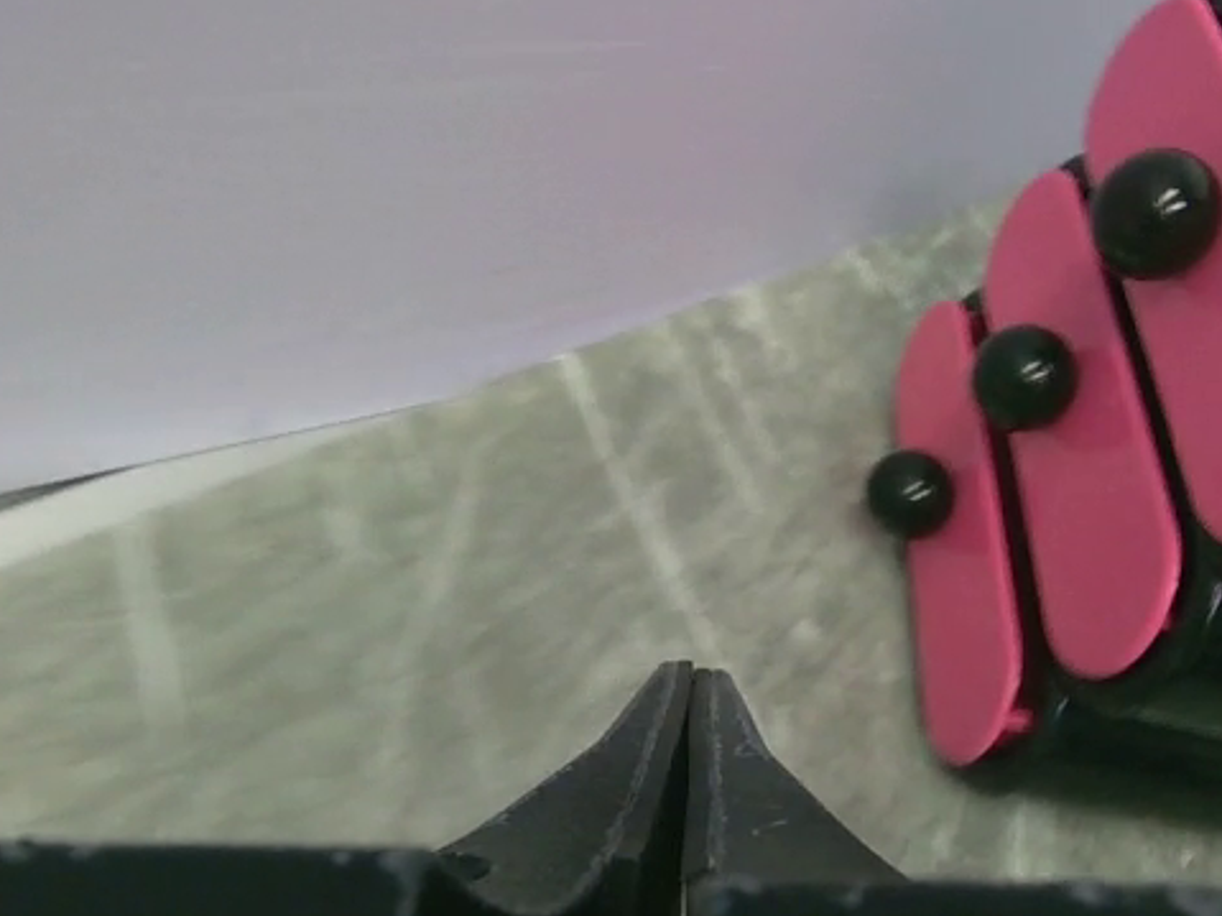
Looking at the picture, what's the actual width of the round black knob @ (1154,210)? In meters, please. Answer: 0.029 meters
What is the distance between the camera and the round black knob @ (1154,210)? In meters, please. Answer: 0.230 meters
